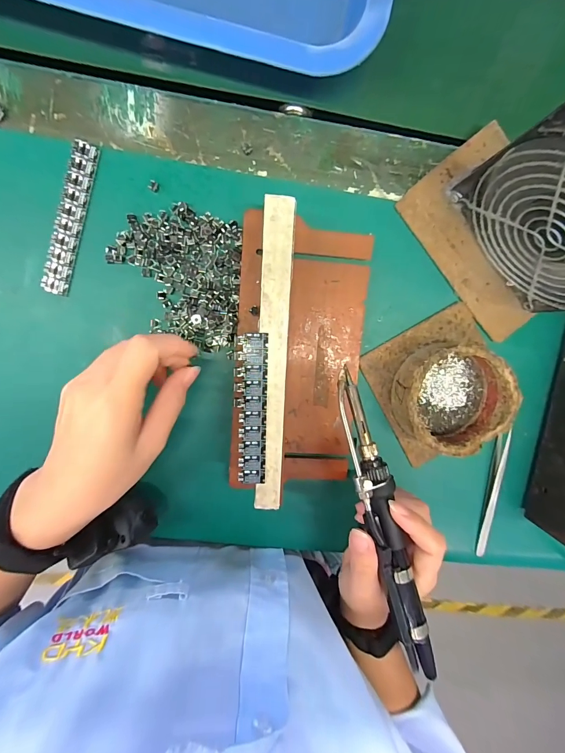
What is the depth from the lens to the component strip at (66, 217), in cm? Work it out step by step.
Edges: (87, 143), (53, 294)
Actual span parallel to the image plane ≈ 11.4 cm
Span in pixels = √((87 - 53)² + (294 - 143)²) = 155 px
Focal length ≈ 340 px
Depth = focal length × actual span / span in pixels = 340 × 11.4 / 155 = 25.0 cm
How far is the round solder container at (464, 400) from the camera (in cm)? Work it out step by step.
Edges: (390, 400), (521, 400)
Actual span parallel to the image plane ≈ 10.3 cm
Span in pixels = 521 - 390 = 131 px
Depth = focal length × actual span / span in pixels = 340 × 10.3 / 131 = 26.7 cm
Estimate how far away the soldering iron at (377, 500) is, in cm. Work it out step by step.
Edges: (345, 364), (421, 670)
Actual span parallel to the image plane ≈ 20.9 cm
Span in pixels = √((421 - 345)² + (670 - 364)²) = 315 px
Depth = focal length × actual span / span in pixels = 340 × 20.9 / 315 = 22.6 cm
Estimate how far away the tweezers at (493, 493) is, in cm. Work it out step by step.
Edges: (504, 433), (480, 557)
Actual span parallel to the image plane ≈ 11.3 cm
Span in pixels = √((504 - 480)² + (557 - 433)²) = 126 px
Depth = focal length × actual span / span in pixels = 340 × 11.3 / 126 = 30.5 cm
